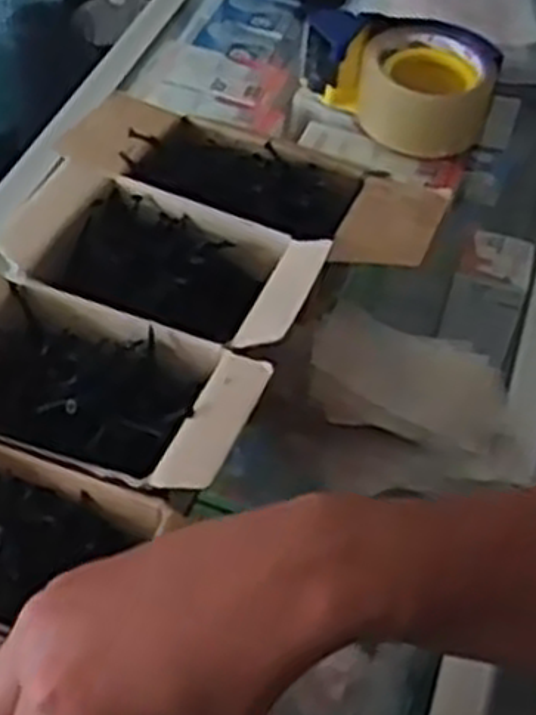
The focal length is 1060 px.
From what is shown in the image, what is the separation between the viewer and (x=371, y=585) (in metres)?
0.36

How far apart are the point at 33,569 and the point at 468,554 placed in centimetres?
18.6

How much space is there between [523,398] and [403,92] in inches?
10.01

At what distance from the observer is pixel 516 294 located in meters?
0.90

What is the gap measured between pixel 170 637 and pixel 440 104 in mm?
527

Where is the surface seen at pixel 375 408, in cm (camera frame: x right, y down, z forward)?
(5.6, 2.6, 55.9)

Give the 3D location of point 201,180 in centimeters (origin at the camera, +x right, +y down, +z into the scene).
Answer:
(-4.0, -10.6, 63.4)

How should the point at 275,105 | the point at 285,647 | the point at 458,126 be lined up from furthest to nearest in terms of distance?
the point at 275,105 → the point at 458,126 → the point at 285,647

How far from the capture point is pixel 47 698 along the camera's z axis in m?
0.34

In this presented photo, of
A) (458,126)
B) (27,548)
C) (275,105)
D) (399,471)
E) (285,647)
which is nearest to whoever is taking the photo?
(285,647)

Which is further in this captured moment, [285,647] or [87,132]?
[87,132]

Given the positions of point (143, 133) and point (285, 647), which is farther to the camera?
point (143, 133)

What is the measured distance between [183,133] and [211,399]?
242 millimetres

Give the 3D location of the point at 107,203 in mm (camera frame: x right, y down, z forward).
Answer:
(-93, -89, 605)

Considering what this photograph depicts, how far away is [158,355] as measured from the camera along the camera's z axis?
543 mm

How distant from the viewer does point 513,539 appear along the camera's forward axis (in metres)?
0.39

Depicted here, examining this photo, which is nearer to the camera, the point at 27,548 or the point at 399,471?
the point at 27,548

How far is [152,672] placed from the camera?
0.34m

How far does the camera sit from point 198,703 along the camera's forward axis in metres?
0.34

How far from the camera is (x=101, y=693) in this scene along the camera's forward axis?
33.4 cm

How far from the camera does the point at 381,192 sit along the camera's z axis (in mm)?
626

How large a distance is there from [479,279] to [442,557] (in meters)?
0.55

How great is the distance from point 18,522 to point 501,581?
0.694ft
